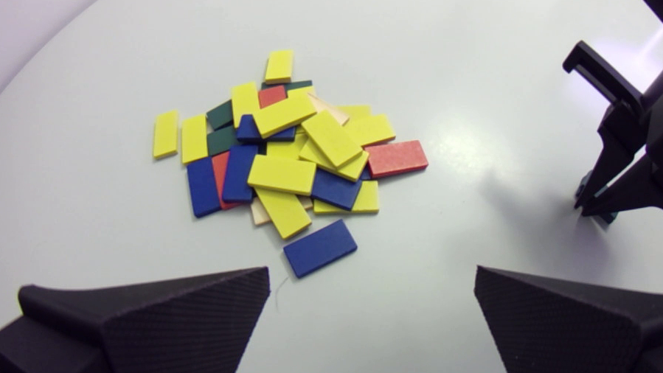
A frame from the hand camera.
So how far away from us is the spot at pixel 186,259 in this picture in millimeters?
roughly 209 mm
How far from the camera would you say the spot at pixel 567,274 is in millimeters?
roughly 190 mm
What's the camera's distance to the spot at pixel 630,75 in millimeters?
roughly 280 mm
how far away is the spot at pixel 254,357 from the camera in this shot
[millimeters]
roughly 181 mm
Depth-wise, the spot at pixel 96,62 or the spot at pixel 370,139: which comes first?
the spot at pixel 370,139
